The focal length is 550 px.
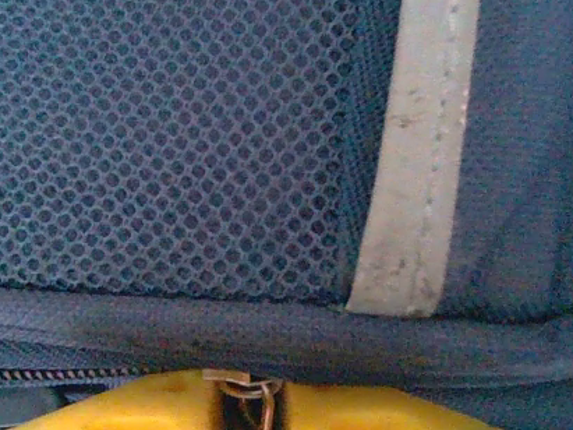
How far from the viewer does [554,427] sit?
0.088 metres

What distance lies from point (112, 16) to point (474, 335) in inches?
2.74

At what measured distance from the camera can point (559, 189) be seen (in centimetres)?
7.9

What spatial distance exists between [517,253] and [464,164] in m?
0.015

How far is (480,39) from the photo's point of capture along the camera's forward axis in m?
0.075

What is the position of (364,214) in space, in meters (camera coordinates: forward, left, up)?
(0.077, -0.011, 0.000)

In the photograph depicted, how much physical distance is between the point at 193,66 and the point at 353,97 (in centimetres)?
2.4

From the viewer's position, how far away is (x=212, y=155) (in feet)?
0.255

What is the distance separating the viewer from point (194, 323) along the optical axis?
76 mm

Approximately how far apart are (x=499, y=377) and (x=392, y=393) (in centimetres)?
1.5

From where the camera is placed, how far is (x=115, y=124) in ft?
0.256

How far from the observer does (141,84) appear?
79 millimetres

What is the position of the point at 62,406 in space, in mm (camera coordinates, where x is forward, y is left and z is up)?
(91, 37, -32)

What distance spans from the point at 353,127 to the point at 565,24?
0.032 metres

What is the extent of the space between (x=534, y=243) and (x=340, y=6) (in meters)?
0.043

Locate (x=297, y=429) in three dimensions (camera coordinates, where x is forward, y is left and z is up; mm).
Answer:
(69, -1, -26)

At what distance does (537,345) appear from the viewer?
3.03 inches

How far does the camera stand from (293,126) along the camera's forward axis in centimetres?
7.7
